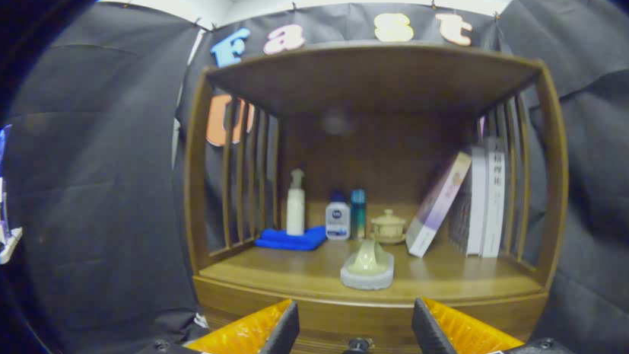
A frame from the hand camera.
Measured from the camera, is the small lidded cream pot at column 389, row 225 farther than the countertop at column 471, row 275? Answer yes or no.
yes
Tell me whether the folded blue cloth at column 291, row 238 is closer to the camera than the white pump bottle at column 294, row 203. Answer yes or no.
yes
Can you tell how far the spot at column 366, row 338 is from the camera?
24.8 centimeters
